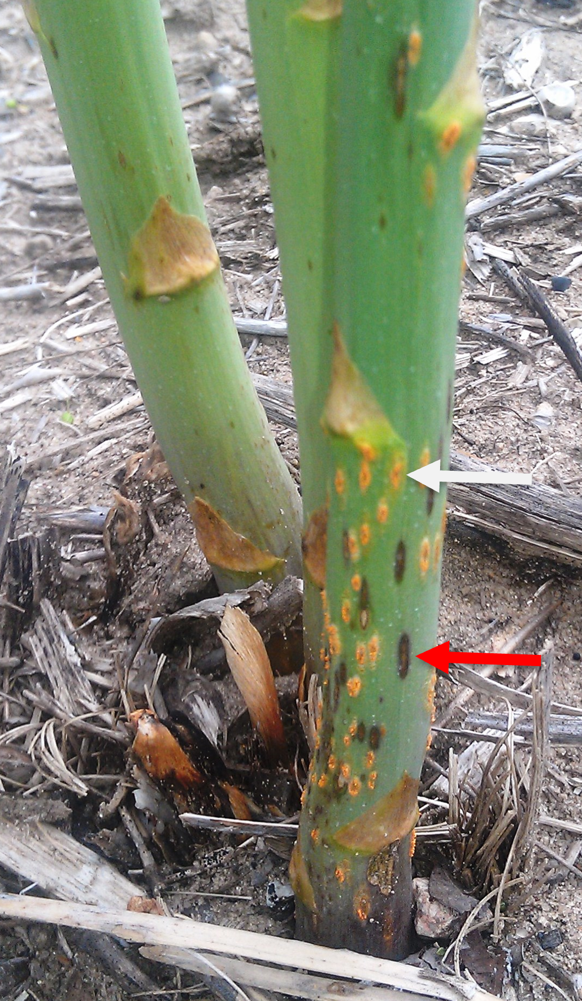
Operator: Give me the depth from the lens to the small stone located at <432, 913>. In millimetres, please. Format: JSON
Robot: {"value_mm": 151}
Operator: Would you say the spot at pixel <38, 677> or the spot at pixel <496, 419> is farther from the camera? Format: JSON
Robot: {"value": "spot at pixel <496, 419>"}
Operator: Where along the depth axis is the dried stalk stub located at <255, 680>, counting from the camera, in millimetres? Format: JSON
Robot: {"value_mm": 154}
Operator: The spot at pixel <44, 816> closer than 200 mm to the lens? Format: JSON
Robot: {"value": true}
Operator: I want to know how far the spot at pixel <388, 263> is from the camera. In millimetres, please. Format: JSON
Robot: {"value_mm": 103}
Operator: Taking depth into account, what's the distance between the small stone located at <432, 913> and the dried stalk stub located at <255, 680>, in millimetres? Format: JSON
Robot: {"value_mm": 35}
